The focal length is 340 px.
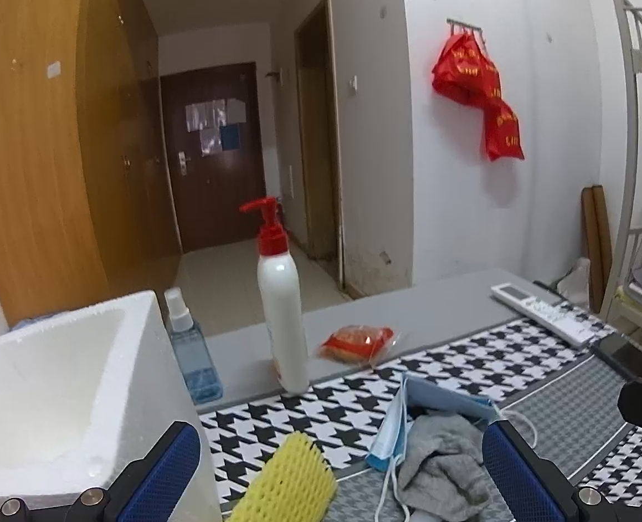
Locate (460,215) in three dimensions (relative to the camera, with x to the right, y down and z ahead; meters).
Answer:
(0.627, -0.226, 1.458)

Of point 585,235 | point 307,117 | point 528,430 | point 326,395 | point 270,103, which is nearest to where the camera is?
point 528,430

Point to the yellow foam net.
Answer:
(277,515)

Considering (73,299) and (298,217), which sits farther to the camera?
(298,217)

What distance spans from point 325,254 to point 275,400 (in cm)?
268.8

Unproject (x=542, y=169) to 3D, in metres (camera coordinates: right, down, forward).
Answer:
(1.186, -0.558, 1.546)

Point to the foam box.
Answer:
(32, 409)

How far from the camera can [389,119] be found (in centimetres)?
143.1

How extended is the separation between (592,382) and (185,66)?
159.19 inches

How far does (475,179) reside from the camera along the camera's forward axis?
1426 millimetres

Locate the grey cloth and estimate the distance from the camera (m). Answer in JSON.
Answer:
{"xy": [442, 464], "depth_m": 0.206}

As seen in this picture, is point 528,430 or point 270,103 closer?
point 528,430

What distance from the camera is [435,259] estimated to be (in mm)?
1489

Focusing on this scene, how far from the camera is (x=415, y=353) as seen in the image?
39.0 cm

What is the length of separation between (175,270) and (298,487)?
3.124 metres

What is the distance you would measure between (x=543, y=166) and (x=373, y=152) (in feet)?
3.118

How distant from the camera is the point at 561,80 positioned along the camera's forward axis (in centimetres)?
141.7

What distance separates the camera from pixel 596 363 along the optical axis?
319mm

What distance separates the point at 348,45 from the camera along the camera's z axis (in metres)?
1.629

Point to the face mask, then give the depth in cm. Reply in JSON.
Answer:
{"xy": [441, 396], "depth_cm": 27.7}

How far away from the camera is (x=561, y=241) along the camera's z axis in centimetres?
176.8
